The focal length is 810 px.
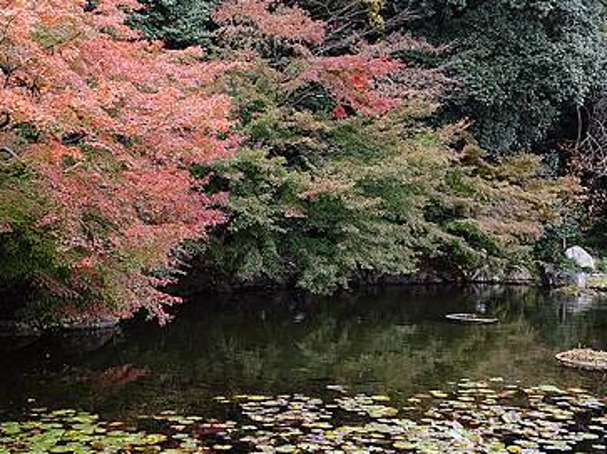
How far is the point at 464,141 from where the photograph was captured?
21933mm

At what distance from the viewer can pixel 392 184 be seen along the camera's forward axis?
1702 centimetres

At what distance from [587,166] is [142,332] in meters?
16.7

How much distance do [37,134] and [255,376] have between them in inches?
155

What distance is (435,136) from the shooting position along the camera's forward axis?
19.1m

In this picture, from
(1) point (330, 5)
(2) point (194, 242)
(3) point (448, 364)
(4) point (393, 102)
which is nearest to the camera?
(3) point (448, 364)

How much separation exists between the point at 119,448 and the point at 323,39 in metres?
13.6

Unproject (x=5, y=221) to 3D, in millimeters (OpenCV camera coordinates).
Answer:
(-3374, -61, 8998)

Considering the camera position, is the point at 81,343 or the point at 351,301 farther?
the point at 351,301

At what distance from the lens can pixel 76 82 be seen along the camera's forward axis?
8393 mm

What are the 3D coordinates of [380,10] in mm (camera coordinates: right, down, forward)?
(2048, -5791, 21818)

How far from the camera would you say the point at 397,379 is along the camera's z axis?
9.76 meters

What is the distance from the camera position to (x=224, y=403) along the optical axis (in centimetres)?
827

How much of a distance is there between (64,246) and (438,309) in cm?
962

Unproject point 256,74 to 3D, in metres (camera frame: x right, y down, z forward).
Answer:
(-0.97, -3.17, 16.75)

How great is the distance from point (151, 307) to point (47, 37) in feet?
12.7

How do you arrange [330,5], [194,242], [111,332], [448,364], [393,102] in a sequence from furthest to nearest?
[330,5] → [393,102] → [194,242] → [111,332] → [448,364]

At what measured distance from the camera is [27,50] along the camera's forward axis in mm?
8060

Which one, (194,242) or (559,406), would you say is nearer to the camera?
(559,406)

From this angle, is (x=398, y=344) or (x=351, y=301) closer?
(x=398, y=344)

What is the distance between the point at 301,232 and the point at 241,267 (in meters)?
1.62

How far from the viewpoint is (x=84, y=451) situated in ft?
20.7

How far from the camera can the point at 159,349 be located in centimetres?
1151
